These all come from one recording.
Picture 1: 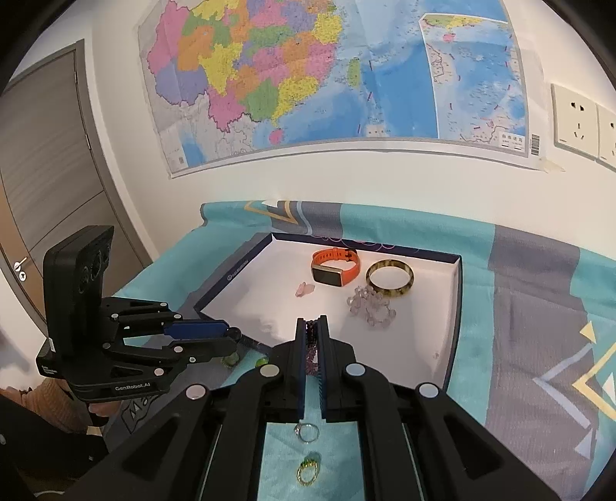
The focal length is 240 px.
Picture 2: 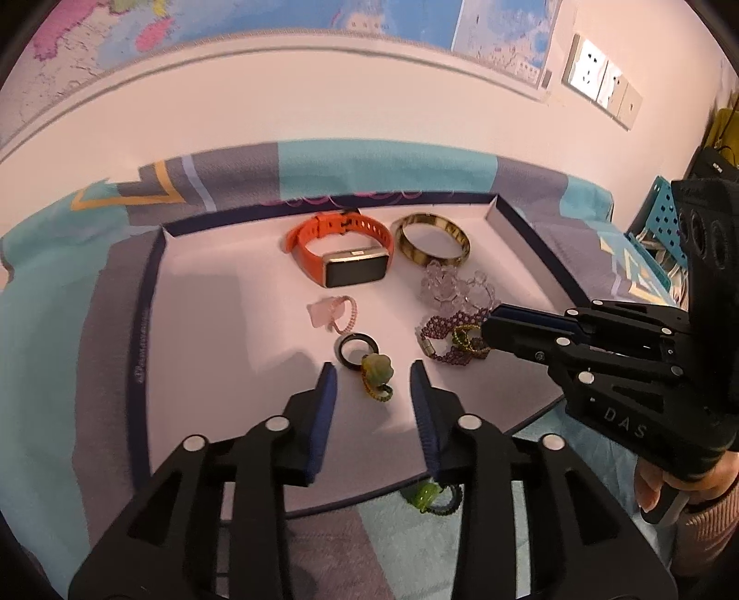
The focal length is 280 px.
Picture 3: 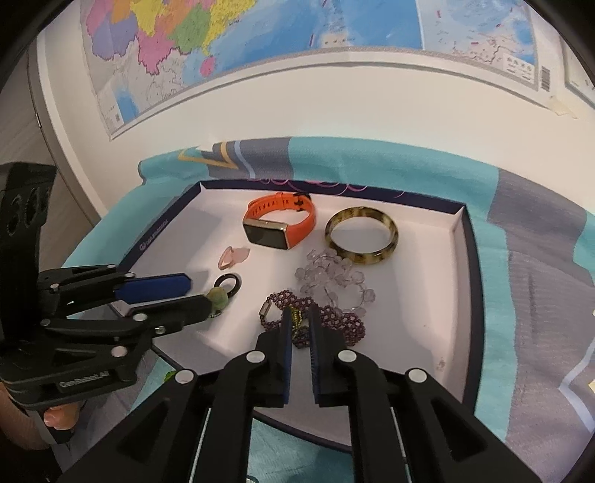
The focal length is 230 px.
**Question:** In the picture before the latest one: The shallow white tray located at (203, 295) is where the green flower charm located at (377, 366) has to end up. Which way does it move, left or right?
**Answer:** left

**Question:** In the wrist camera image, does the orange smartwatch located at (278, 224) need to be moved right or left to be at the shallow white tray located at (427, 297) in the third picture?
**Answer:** right

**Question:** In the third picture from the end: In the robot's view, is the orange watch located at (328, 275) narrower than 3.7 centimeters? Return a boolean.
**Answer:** False

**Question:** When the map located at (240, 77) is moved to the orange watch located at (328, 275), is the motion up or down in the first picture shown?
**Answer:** down

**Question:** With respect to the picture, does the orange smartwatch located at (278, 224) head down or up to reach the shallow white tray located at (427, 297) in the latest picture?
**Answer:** down

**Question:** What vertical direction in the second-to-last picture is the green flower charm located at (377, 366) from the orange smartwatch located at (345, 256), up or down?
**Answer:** down

